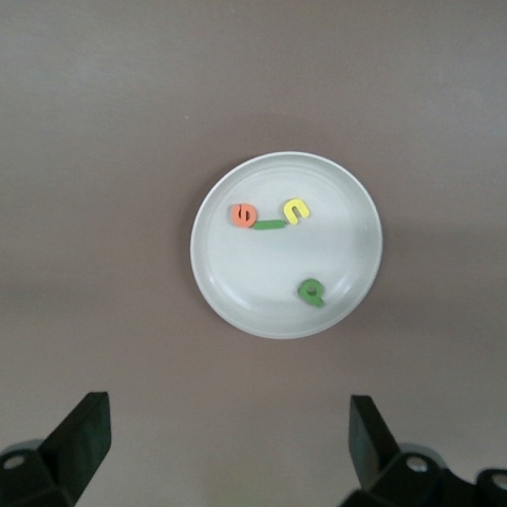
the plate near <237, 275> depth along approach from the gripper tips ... 29 cm
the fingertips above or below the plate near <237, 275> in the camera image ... below
